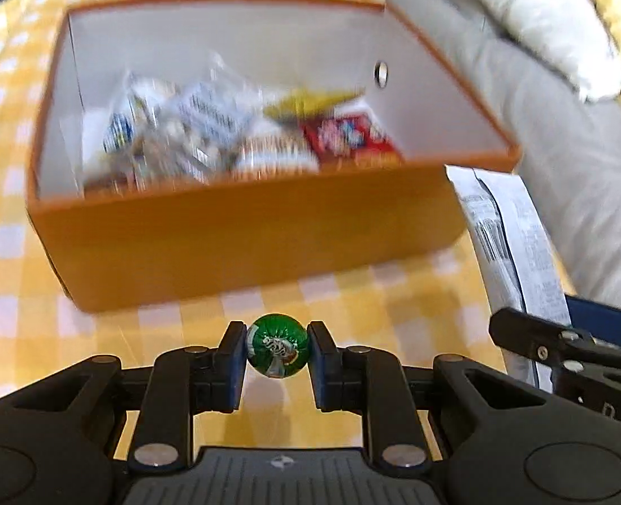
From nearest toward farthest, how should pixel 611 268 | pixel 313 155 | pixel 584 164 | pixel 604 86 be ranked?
1. pixel 313 155
2. pixel 611 268
3. pixel 584 164
4. pixel 604 86

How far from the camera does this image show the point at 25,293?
9.54 inches

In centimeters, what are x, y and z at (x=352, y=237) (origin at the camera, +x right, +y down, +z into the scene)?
(2.7, -1.0, 26.8)

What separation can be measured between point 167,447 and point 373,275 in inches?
10.46

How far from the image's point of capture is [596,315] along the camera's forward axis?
182 millimetres

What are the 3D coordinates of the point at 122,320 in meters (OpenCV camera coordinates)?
(-0.122, 0.046, 0.254)

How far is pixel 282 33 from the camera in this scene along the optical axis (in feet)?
1.149

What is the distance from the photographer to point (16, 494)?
1.67 inches

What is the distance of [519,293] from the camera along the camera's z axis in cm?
19.1

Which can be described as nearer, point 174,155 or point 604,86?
point 174,155

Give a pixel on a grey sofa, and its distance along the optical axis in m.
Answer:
(590,193), 0.516 m

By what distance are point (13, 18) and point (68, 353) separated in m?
0.604

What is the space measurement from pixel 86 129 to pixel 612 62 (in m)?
0.887

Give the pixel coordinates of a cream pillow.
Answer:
[533,12]

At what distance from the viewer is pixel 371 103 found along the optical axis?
424 millimetres

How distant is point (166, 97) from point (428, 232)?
0.218m

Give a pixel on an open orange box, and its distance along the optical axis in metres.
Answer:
[252, 244], 0.236 metres

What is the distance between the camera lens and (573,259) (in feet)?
1.700

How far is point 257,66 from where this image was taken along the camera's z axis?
37.3 centimetres

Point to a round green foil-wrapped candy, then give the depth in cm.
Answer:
[278, 345], 13.7 cm

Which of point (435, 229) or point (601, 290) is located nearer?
point (435, 229)
